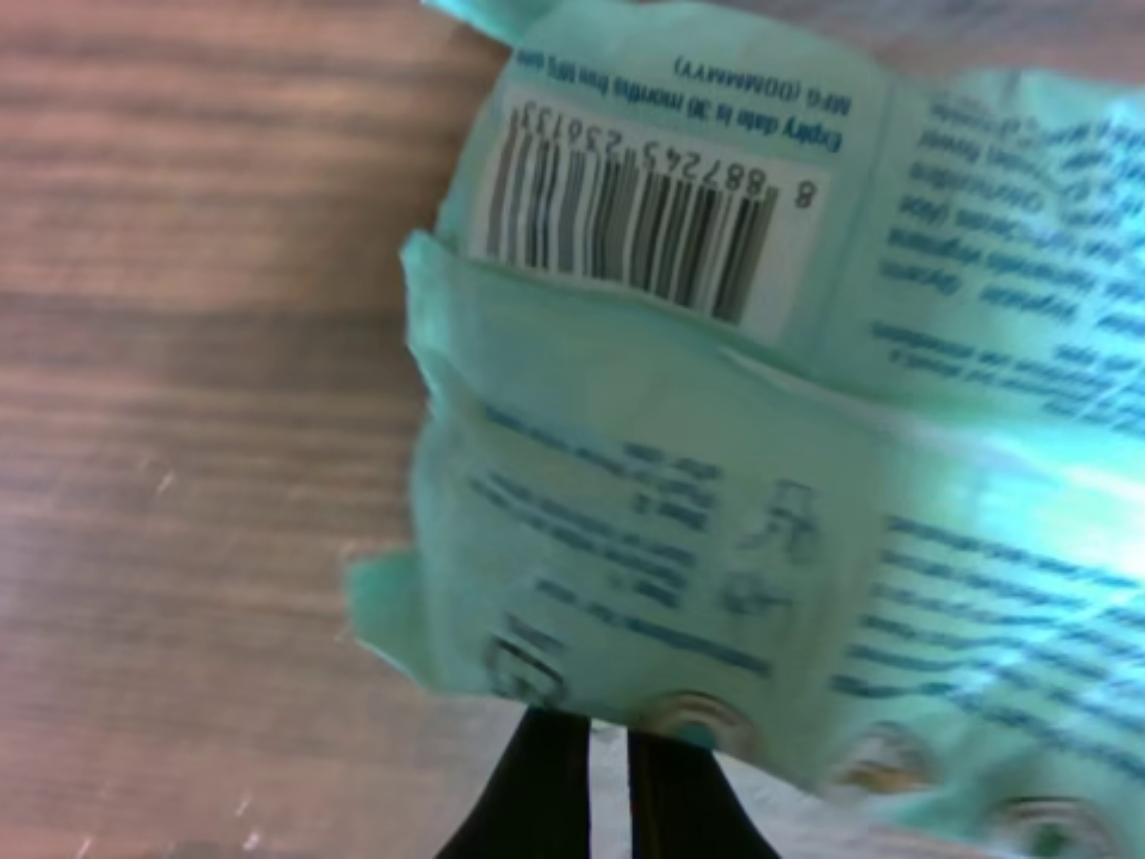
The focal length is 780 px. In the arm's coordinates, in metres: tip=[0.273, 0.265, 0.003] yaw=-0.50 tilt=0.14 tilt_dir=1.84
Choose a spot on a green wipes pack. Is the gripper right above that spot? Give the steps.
Green wipes pack: at (907, 473)
Where the gripper would land: (639, 657)
Error right in the picture ≈ 0.030 m
Error up in the picture ≈ 0.033 m
Picture right, in the arm's axes = (cos(yaw), sin(yaw)) = (cos(-0.50), sin(-0.50)) = (0.878, -0.479)
Picture up, in the arm's axes = (-sin(yaw), cos(yaw)) = (0.479, 0.878)
Move = error right · picture right + error up · picture up = 0.030 · (0.878, -0.479) + 0.033 · (0.479, 0.878) = (0.042, 0.015) m
Target = tip + move = (0.273, 0.265) + (0.042, 0.015) = (0.315, 0.280) m
Length of the move = √(0.042² + 0.015²) = 0.045 m
Lined up (within 0.02 m)? 0.045 ≥ 0.02, so no
